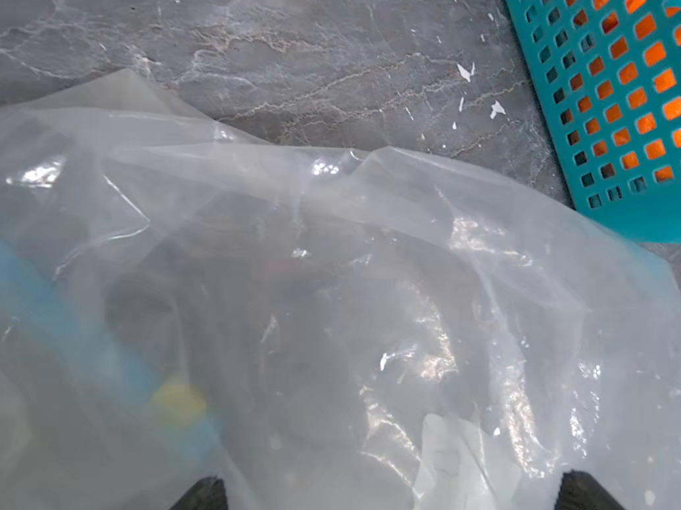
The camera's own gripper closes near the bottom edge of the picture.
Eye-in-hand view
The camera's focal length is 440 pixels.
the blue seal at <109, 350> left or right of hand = Left.
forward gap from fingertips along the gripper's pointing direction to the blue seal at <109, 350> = 4.6 cm.
